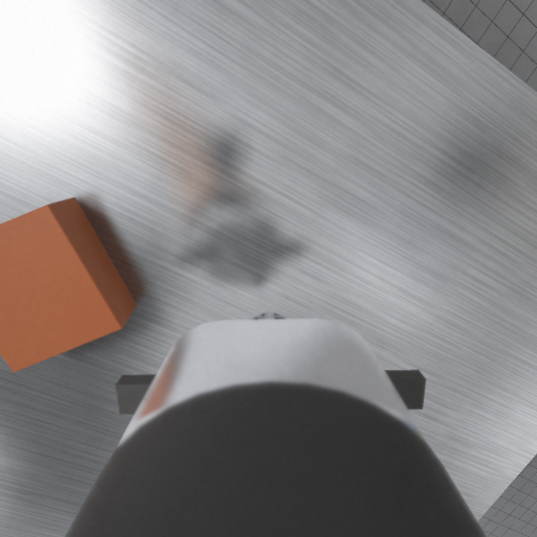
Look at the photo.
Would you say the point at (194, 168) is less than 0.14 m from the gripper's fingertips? Yes
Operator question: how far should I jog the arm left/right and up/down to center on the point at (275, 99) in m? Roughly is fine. Right: 0.00 m, then up: 0.09 m
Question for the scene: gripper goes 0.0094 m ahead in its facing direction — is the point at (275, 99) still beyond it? Yes
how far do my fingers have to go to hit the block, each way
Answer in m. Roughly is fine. Left: 0.08 m, then up: 0.02 m, then back: 0.01 m
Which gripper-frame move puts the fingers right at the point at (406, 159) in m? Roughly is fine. Right: 0.06 m, then up: 0.07 m, then forward: 0.03 m
